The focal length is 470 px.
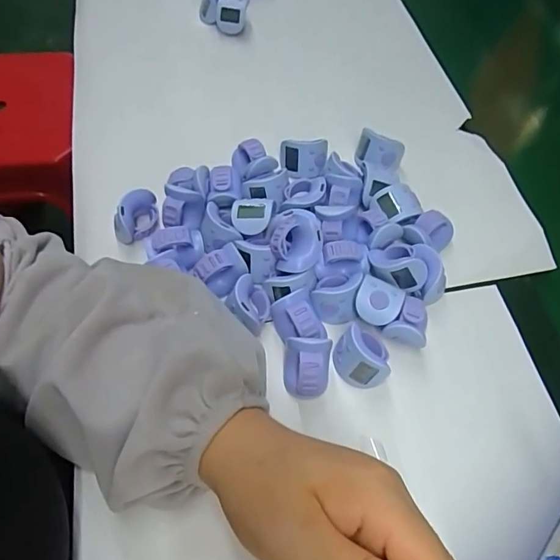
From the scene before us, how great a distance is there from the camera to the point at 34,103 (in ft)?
2.666

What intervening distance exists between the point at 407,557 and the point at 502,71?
6.157ft

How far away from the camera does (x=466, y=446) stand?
1.008 feet

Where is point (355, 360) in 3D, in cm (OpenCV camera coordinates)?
(4.9, 5.2, 30.0)

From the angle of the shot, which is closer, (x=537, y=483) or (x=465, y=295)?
(x=537, y=483)

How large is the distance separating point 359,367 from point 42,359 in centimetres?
18.4

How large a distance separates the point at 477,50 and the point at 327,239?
1170 mm

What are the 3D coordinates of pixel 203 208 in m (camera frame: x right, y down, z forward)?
(-0.059, -0.055, 0.360)

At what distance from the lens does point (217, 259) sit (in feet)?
1.070

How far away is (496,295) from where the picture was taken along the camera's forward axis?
13.88 inches

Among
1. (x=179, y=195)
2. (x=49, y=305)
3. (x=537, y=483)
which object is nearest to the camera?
(x=49, y=305)

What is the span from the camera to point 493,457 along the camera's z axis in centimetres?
30.4

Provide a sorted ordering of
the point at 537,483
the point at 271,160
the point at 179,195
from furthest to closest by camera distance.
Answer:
1. the point at 271,160
2. the point at 179,195
3. the point at 537,483

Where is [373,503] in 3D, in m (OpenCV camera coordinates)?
(0.037, 0.088, 0.180)

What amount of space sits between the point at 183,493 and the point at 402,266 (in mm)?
195

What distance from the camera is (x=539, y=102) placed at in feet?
5.480

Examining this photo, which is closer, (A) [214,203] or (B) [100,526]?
(B) [100,526]

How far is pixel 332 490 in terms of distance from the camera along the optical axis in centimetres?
18.2

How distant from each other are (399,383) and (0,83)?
0.870 meters

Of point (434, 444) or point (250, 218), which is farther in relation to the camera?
point (250, 218)

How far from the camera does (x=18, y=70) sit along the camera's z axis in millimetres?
843

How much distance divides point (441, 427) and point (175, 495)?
179mm

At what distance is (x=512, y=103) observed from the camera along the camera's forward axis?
68.44 inches
